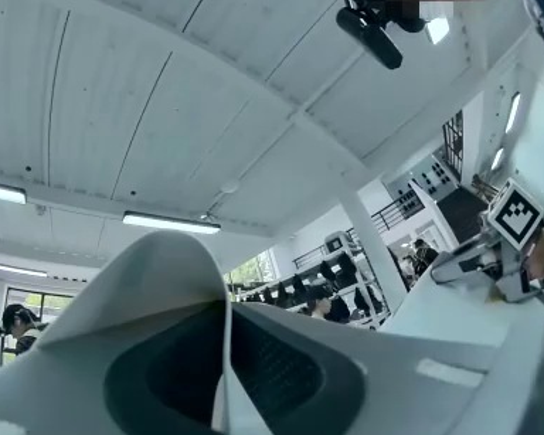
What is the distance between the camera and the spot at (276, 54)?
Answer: 1.33 m
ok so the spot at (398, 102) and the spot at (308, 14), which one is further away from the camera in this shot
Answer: The spot at (398, 102)
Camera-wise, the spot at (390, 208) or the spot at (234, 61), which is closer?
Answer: The spot at (234, 61)
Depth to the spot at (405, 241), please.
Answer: 7.64 m
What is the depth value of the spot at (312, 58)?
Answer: 1.43 m
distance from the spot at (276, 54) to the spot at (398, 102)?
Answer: 1.66 m
